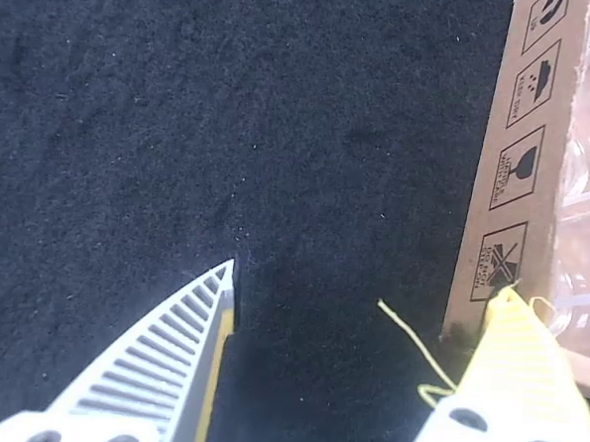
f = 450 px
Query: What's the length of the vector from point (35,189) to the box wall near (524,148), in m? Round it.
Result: 0.16 metres
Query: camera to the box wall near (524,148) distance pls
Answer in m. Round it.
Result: 0.15 metres
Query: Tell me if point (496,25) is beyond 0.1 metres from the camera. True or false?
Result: true
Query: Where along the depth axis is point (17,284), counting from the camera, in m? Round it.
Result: 0.14 metres
